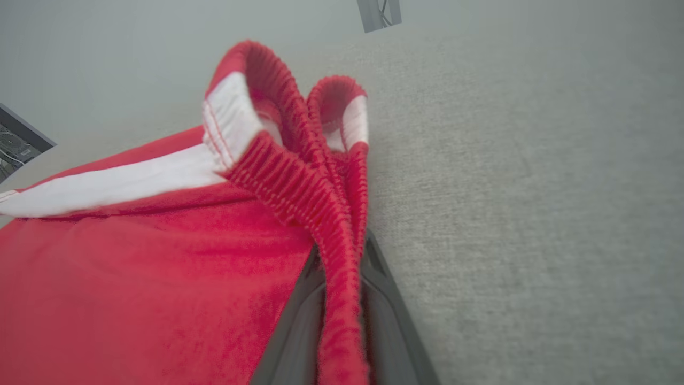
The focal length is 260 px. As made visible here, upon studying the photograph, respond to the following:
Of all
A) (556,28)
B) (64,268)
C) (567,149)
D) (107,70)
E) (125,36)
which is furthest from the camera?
(107,70)

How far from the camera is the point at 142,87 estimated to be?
0.61m

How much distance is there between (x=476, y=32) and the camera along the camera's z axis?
0.17m

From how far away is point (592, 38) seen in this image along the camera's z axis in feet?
0.42

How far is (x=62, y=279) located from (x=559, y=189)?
21.1cm

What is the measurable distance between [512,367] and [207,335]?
0.09 metres

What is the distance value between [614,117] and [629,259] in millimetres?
61

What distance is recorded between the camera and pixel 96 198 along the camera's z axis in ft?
0.45

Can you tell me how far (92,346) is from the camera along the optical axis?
9.7 centimetres

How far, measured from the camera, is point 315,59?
22.1 centimetres

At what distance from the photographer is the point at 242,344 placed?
0.08m

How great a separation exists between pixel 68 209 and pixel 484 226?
214 mm

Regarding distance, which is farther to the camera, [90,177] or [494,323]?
[90,177]

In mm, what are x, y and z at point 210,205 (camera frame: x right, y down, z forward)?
(-61, -3, 122)

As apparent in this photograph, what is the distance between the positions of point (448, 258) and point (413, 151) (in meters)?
0.05

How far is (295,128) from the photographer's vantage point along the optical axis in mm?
92

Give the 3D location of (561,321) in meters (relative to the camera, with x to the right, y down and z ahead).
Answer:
(0.056, 0.028, 0.066)

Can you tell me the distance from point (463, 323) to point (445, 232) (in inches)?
1.16

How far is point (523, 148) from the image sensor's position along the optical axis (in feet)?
0.32

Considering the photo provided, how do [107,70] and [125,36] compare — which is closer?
[125,36]

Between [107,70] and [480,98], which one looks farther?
[107,70]

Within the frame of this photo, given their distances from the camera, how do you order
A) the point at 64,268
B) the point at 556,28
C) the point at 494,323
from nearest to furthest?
the point at 494,323, the point at 64,268, the point at 556,28

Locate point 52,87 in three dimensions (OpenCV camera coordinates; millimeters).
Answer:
(-711, -304, 609)
